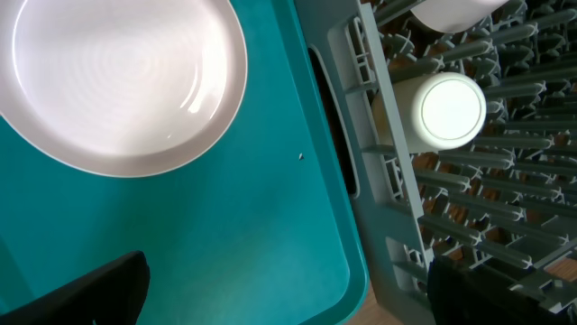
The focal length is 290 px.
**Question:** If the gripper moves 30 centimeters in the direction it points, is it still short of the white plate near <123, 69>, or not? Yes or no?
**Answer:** No.

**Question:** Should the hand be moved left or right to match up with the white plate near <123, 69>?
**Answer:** Hmm, left.

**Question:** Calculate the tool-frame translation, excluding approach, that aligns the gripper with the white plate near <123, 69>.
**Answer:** The gripper should go 13.7 centimeters left and 3.6 centimeters up.

